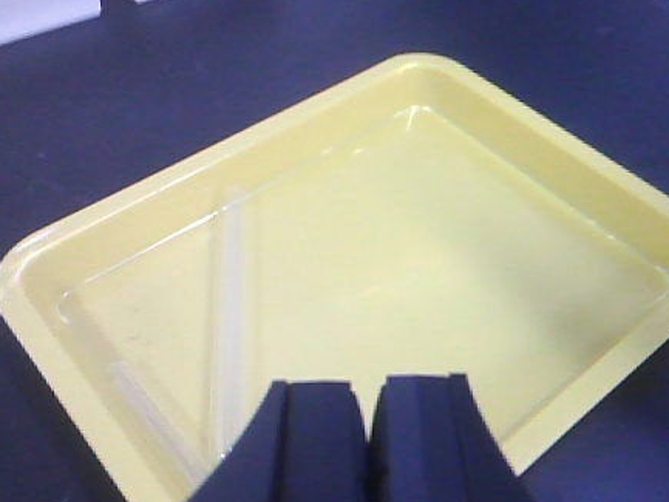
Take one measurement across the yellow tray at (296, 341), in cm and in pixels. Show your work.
Physical span ≈ 32.8 cm
Edge pixels: (89, 444), (634, 176)
Apparent span = sqrt((634 - 89)^2 + (444 - 176)^2) = 607 px
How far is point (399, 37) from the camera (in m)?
0.589
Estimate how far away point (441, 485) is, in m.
0.087
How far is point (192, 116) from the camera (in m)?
0.521
